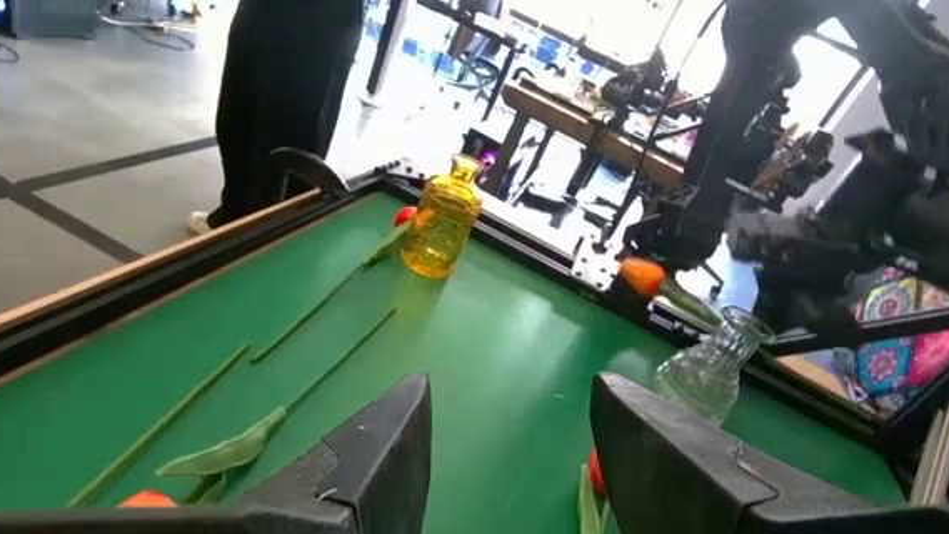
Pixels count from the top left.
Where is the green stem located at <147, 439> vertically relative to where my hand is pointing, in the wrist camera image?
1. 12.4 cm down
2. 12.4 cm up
1
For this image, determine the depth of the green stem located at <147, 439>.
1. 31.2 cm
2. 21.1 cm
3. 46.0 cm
1
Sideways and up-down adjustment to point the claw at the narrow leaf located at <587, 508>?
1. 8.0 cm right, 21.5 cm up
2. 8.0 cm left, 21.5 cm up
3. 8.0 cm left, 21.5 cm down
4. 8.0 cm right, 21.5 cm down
4
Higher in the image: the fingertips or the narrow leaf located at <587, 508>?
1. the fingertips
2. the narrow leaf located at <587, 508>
1
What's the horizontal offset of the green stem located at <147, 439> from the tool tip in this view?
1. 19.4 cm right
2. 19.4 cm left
2
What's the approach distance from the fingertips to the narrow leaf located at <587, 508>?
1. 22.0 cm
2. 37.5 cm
1
